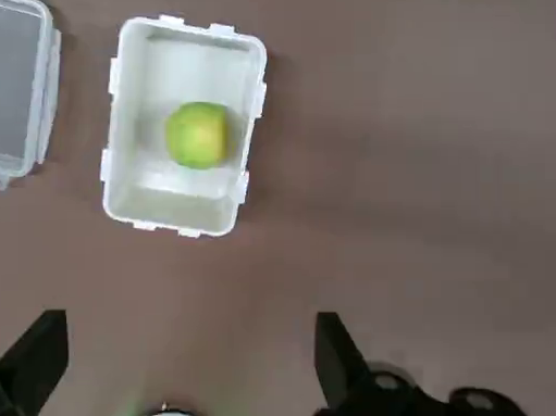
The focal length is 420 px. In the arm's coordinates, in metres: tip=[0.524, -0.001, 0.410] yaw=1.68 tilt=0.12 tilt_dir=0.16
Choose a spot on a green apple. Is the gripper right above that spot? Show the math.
Green apple: at (198, 136)
Where the gripper would land: (211, 152)
Gap right in the image ≈ -0.015 m
Gap up in the image ≈ 0.020 m
Image right, in the arm's axes = (cos(yaw), sin(yaw)) = (cos(1.68), sin(1.68)) = (-0.109, 0.994)
Image up, in the arm's axes = (-sin(yaw), cos(yaw)) = (-0.994, -0.109)
Move = gap right × image right + gap up × image up = -0.015 × (-0.109, 0.994) + 0.020 × (-0.994, -0.109) = (-0.018, -0.017) m
Goal = tip + move = (0.524, -0.001) + (-0.018, -0.017) = (0.506, -0.018) m
Length of the move = √((-0.018)² + (-0.017)²) = 0.025 m
Lined up (within 0.02 m)? 0.025 ≥ 0.02, so no
